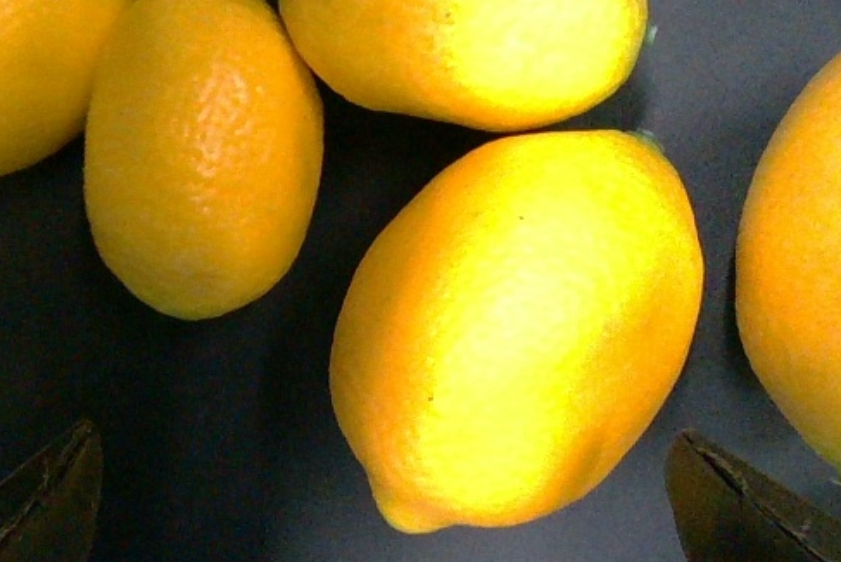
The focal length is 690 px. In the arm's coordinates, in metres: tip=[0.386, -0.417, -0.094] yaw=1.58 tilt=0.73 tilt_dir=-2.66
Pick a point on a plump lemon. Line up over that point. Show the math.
Plump lemon: pixel (515, 325)
Spot straight below the gripper: (417, 439)
Gap right in the image ≈ 0.017 m
Gap up in the image ≈ 0.020 m
Image right, in the arm's axes = (cos(yaw), sin(yaw)) = (cos(1.58), sin(1.58)) = (-0.009, 1.000)
Image up, in the arm's axes = (-sin(yaw), cos(yaw)) = (-1.000, -0.009)
Move = gap right · image right + gap up · image up = 0.017 · (-0.009, 1.000) + 0.020 · (-1.000, -0.009) = (-0.020, 0.017) m
Goal = tip + move = (0.386, -0.417) + (-0.020, 0.017) = (0.366, -0.400) m
Distance to move = √((-0.020)² + 0.017²) = 0.026 m
Already lined up (within 0.02 m)? 0.026 ≥ 0.02, so no
